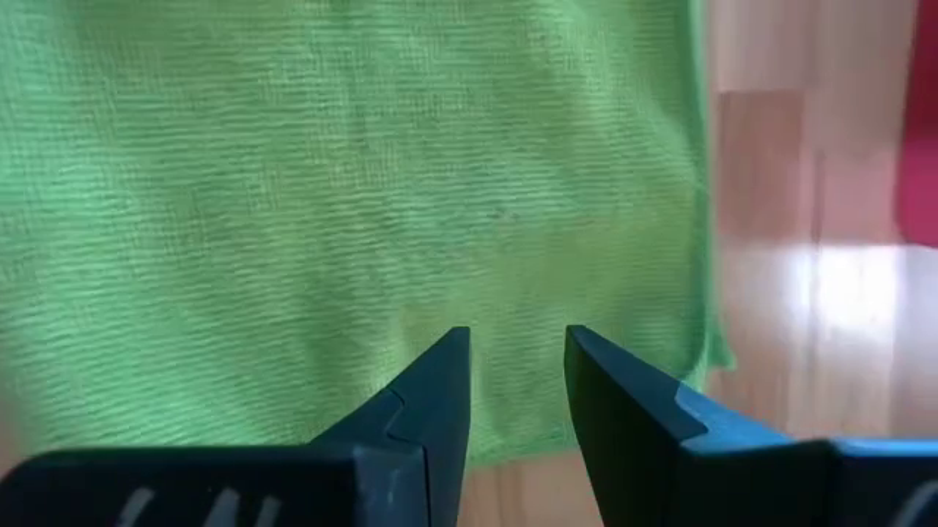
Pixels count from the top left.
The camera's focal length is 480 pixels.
With depth held fixed, what translation aligns the gripper with the green towel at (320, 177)?
5.2 centimeters left and 3.3 centimeters up should do it.
How far forward along the approach axis does the green towel sit relative to the gripper's fingertips?
Something like 3.2 centimeters.
